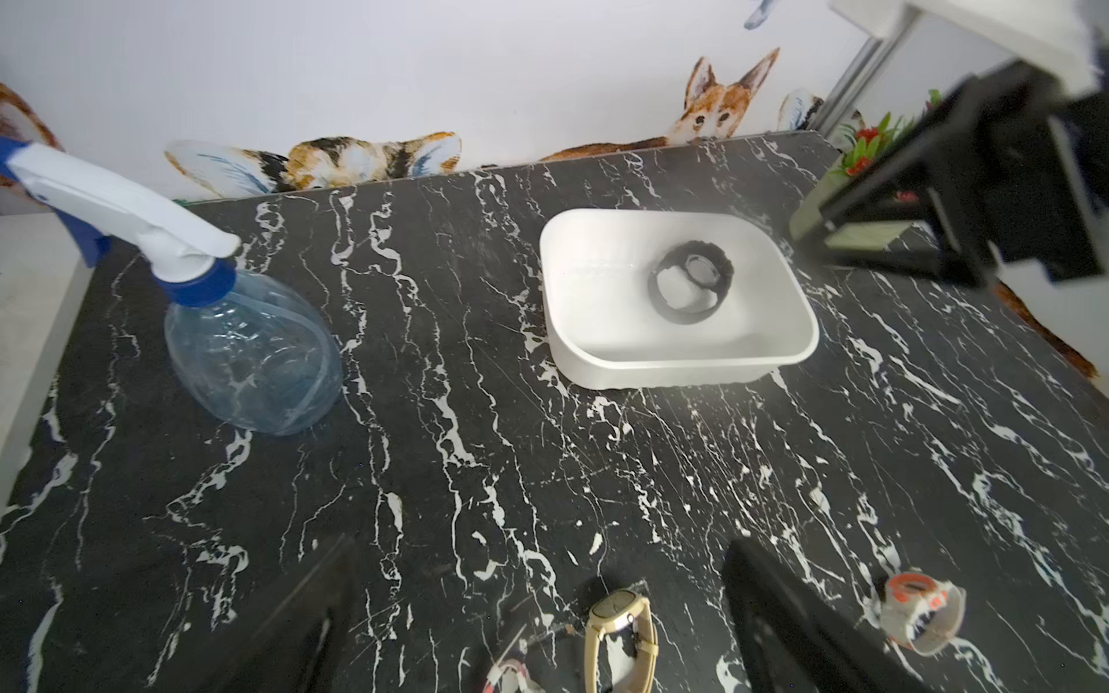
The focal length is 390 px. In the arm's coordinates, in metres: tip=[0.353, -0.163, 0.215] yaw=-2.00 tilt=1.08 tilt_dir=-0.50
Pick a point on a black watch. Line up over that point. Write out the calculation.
Black watch: pixel (683, 313)
Going straight down, the gripper lands at: (500, 597)
Gap right in the image ≈ 0.165 m
Gap up in the image ≈ 0.222 m
Image right, in the arm's axes = (cos(yaw), sin(yaw)) = (cos(-2.00), sin(-2.00)) = (-0.416, -0.909)
Image up, in the arm's axes = (-sin(yaw), cos(yaw)) = (0.909, -0.416)
Move = gap right · image right + gap up · image up = 0.165 · (-0.416, -0.909) + 0.222 · (0.909, -0.416) = (0.133, -0.242) m
Goal = tip + move = (0.353, -0.163) + (0.133, -0.242) = (0.486, -0.405) m
Distance to move = √(0.133² + (-0.242)²) = 0.276 m
Lined up before the move (within 0.02 m)? 0.276 ≥ 0.02, so no
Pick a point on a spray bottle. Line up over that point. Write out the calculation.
Spray bottle: pixel (252, 355)
Going straight down, the gripper lands at: (500, 597)
Gap right in the image ≈ -0.156 m
Gap up in the image ≈ 0.108 m
Image right, in the arm's axes = (cos(yaw), sin(yaw)) = (cos(-2.00), sin(-2.00)) = (-0.416, -0.909)
Image up, in the arm's axes = (-sin(yaw), cos(yaw)) = (0.909, -0.416)
Move = gap right · image right + gap up · image up = -0.156 · (-0.416, -0.909) + 0.108 · (0.909, -0.416) = (0.163, 0.097) m
Goal = tip + move = (0.353, -0.163) + (0.163, 0.097) = (0.516, -0.066) m
Distance to move = √(0.163² + 0.097²) = 0.190 m
Lined up before the move (within 0.02 m)? 0.190 ≥ 0.02, so no
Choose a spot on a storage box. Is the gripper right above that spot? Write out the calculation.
Storage box: pixel (680, 367)
Going straight down, the gripper lands at: (500, 597)
Gap right in the image ≈ 0.128 m
Gap up in the image ≈ 0.141 m
Image right, in the arm's axes = (cos(yaw), sin(yaw)) = (cos(-2.00), sin(-2.00)) = (-0.416, -0.909)
Image up, in the arm's axes = (-sin(yaw), cos(yaw)) = (0.909, -0.416)
Move = gap right · image right + gap up · image up = 0.128 · (-0.416, -0.909) + 0.141 · (0.909, -0.416) = (0.075, -0.175) m
Goal = tip + move = (0.353, -0.163) + (0.075, -0.175) = (0.428, -0.338) m
Distance to move = √(0.075² + (-0.175)²) = 0.190 m
Lined up (within 0.02 m)? 0.190 ≥ 0.02, so no
